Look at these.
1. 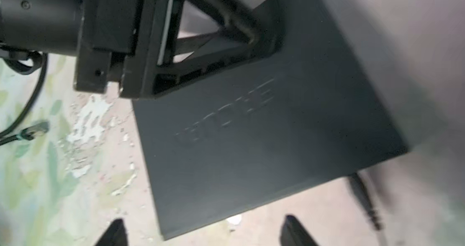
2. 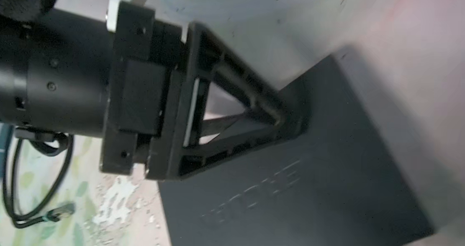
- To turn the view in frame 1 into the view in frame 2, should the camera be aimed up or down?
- Up.
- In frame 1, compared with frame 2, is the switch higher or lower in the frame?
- Higher.
